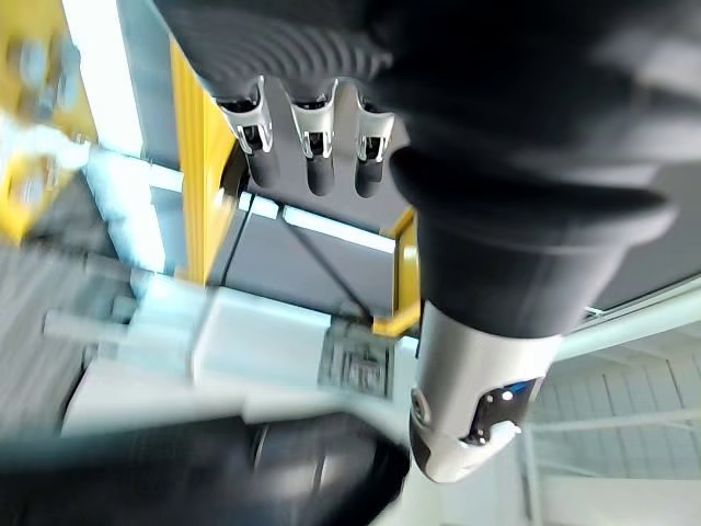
how much farther is the spot at pixel (14, 487) compared to the spot at pixel (394, 38)

3.1 cm

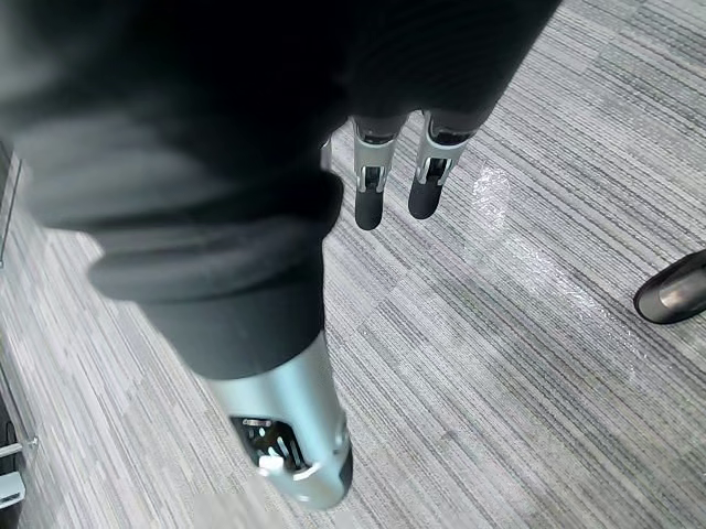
how much farther is the spot at pixel (457, 460) compared to the spot at pixel (635, 292)

7.8 cm

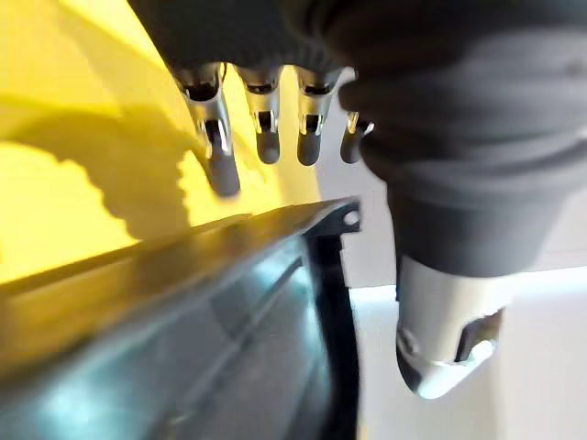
how much farther is the spot at pixel (260, 118) compared to the spot at pixel (82, 302)

5.2 cm

